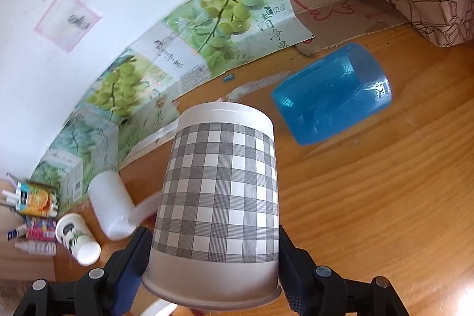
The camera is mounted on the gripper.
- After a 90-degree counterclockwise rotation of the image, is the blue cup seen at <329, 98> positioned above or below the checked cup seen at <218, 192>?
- above
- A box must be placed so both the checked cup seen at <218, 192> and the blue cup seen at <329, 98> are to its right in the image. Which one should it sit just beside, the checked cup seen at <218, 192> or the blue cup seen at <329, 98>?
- the checked cup
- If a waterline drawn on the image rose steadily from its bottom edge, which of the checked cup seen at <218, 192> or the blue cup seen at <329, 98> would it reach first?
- the checked cup
